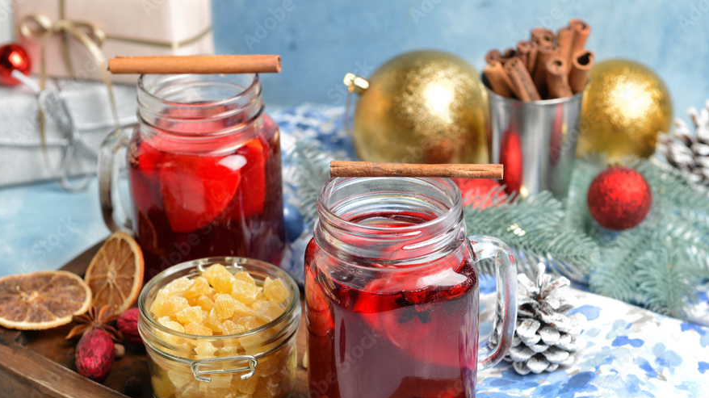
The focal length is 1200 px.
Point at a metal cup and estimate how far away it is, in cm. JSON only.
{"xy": [535, 141], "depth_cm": 71.5}
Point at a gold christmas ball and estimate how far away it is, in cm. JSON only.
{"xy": [421, 111], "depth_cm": 74.4}
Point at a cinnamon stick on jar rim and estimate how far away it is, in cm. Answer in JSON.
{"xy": [196, 64], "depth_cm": 62.1}
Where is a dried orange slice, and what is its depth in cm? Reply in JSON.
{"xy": [35, 299], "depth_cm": 64.3}
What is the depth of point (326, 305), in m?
0.537
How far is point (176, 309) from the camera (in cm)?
57.1
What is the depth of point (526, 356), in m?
0.606
